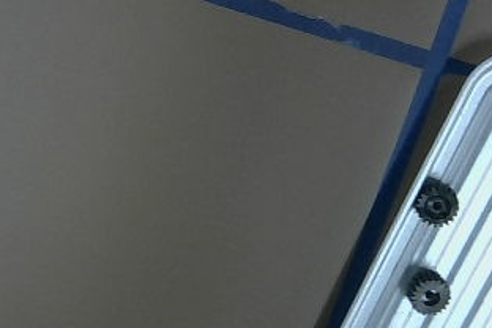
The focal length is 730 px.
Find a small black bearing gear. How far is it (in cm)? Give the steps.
Position in the image: (437, 205)
Edge pixels: (418, 194), (457, 213)
Size in pixels = sqrt((457 - 418)**2 + (213 - 194)**2) = 43 px
Actual size ~ 2.1 cm
Depth = focal length * actual size / size in pixels = 730 * 2.1 / 43 = 35.7 cm
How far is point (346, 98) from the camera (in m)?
0.377
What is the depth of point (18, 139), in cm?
39.4
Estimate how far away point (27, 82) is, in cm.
38.6
